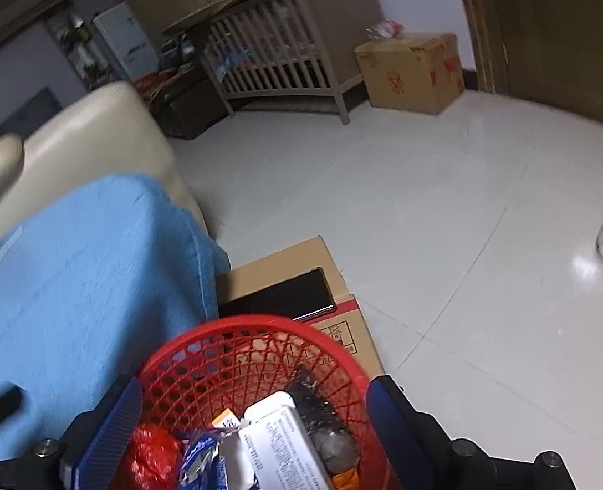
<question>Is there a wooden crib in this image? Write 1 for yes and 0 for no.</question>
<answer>1</answer>
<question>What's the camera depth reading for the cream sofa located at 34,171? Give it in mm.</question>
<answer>700</answer>
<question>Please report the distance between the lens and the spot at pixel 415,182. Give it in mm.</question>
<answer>1280</answer>
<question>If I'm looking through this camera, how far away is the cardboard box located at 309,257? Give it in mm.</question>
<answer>506</answer>
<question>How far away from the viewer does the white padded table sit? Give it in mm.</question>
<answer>not visible</answer>
